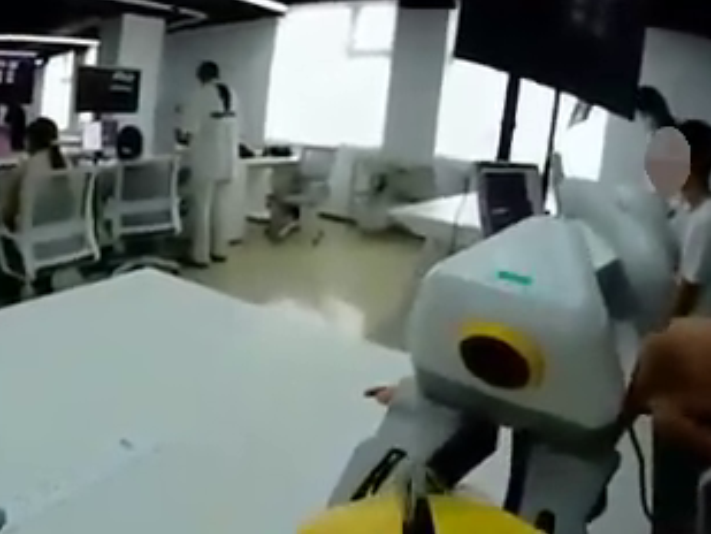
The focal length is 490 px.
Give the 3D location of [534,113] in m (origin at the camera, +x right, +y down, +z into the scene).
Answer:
(1.734, -1.516, 4.402)

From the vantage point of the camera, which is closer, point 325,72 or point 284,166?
point 284,166

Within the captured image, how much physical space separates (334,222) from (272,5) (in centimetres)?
278.5

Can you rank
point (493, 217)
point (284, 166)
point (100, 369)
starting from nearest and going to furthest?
point (100, 369)
point (493, 217)
point (284, 166)

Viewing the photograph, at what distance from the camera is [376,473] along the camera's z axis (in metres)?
0.17

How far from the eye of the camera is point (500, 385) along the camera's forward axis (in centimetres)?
14.1

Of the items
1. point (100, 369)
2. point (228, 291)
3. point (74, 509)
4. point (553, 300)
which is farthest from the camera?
point (228, 291)

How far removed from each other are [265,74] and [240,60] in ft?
1.56

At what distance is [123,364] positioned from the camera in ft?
2.38

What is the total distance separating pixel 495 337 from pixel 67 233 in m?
2.76

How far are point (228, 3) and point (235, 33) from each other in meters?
0.42

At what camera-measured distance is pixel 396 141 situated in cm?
512.5

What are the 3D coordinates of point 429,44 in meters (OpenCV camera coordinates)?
(0.737, -2.376, 4.802)

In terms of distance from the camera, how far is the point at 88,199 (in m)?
2.45

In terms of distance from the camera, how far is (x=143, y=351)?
78.0cm

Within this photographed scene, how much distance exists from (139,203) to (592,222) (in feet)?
10.77

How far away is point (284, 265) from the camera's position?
398.8 centimetres

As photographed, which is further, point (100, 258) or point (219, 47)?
point (219, 47)

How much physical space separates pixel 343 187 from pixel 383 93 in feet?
3.70

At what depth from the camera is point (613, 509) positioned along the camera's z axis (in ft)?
1.52

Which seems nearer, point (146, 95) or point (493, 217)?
point (493, 217)

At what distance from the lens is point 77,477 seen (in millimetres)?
460

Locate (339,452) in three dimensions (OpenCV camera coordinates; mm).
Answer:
(-24, 230, 579)
